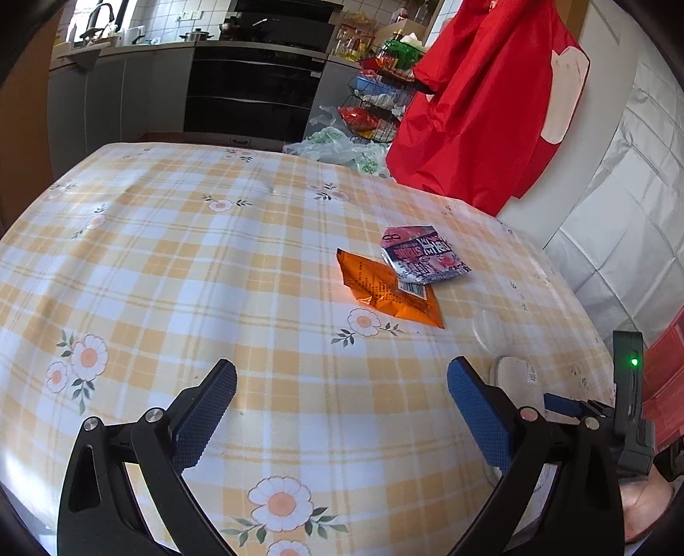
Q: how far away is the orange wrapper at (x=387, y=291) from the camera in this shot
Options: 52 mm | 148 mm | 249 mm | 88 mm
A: 249 mm
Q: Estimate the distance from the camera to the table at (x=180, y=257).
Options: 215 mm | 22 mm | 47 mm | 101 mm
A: 215 mm
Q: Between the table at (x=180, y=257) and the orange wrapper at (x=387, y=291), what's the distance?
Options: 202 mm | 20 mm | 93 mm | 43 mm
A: 202 mm
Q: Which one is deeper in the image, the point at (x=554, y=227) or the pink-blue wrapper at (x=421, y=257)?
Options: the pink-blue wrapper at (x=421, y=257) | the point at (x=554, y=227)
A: the point at (x=554, y=227)
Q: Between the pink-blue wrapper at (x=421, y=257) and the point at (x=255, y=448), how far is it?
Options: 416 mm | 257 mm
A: 257 mm
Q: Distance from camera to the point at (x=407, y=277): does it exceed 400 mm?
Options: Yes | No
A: No
